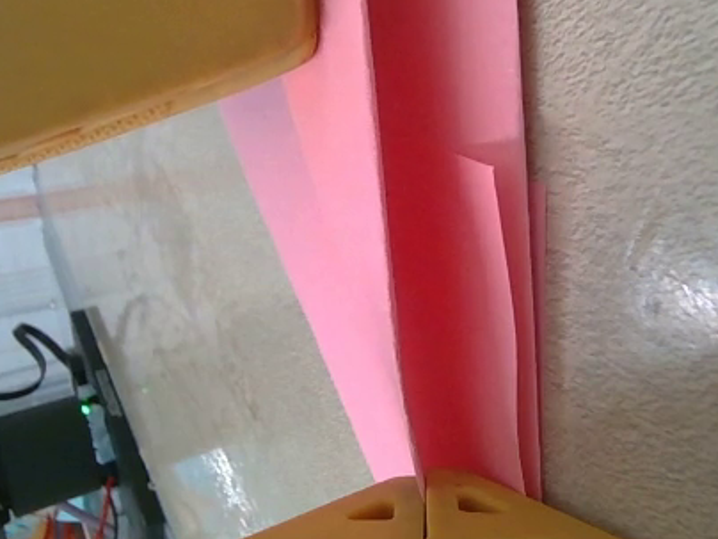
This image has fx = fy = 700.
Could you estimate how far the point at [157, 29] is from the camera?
70 mm.
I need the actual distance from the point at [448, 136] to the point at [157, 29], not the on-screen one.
32 mm.
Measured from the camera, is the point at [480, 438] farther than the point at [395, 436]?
No.
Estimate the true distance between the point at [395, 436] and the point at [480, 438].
26 mm.
